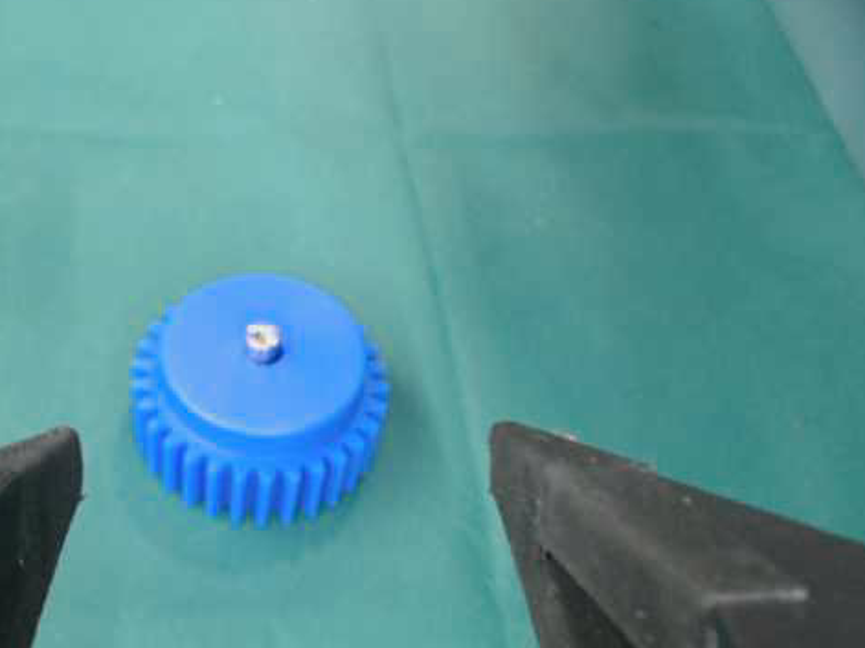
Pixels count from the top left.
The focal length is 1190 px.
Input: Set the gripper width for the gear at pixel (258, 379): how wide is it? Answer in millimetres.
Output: 91 mm
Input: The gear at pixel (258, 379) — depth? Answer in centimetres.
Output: 41.1 cm
